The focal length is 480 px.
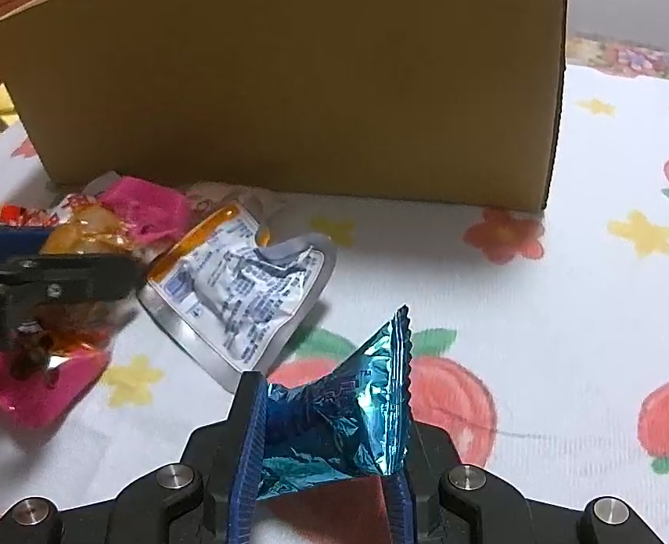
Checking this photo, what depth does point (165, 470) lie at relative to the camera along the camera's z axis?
0.078m

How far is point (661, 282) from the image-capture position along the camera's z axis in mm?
160

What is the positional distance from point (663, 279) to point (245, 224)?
0.569 feet

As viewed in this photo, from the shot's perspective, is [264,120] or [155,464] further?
[264,120]

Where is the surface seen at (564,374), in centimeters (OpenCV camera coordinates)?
(7.5, 3.4, 14.3)

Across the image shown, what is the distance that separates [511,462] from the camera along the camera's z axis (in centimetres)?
12.5

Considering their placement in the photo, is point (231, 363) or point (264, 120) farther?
point (264, 120)

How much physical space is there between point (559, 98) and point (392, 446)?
142 millimetres

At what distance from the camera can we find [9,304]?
11.2 centimetres

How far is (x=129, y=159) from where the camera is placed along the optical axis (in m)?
0.247

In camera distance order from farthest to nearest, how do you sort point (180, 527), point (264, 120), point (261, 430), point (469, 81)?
point (264, 120) → point (469, 81) → point (261, 430) → point (180, 527)

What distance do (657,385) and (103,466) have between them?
0.187m

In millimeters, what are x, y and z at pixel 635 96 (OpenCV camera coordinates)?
(208, -118, 268)

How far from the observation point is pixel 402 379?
0.308ft

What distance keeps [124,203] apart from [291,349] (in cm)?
9.8

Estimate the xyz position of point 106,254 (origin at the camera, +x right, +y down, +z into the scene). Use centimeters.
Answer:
(-8.6, -0.6, 16.9)

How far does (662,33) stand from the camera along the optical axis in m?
1.510

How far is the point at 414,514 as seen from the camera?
0.072 m

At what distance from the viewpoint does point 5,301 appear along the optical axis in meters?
0.109

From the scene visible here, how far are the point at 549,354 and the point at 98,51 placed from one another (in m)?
0.233

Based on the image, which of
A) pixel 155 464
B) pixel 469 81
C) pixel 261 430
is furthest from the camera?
pixel 469 81

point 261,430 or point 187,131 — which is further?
point 187,131

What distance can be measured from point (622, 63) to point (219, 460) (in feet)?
4.357
